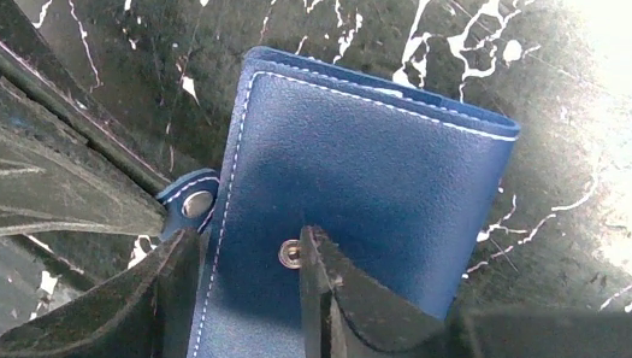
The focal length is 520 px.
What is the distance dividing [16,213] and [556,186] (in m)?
0.144

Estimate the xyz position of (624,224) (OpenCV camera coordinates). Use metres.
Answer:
(0.079, 0.012, 0.141)

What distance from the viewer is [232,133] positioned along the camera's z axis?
0.143m

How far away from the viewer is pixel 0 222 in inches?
5.17

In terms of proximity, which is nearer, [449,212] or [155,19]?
[449,212]

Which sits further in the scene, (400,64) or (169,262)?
(400,64)

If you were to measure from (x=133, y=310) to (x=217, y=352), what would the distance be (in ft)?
0.278

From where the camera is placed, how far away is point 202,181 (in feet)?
0.481

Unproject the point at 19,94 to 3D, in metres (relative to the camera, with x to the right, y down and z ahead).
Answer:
(-0.066, -0.019, 0.110)

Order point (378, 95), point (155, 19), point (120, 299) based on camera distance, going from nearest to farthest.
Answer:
point (120, 299)
point (378, 95)
point (155, 19)

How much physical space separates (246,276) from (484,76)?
0.087 m

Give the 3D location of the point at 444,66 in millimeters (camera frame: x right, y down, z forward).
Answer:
(34, -30, 144)

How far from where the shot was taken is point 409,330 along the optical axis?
0.075 meters

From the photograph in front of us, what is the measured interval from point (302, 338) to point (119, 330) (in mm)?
92

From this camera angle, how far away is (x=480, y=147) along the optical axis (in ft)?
0.439

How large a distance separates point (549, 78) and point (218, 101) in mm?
97

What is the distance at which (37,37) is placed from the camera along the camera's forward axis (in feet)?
0.385

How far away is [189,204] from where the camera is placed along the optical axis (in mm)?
144

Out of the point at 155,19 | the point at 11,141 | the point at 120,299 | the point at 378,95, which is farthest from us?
the point at 155,19

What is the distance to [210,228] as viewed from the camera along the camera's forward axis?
5.98 inches

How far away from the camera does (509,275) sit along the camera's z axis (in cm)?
15.5

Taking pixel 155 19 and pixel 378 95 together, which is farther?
pixel 155 19

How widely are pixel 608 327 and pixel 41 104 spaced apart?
120 mm
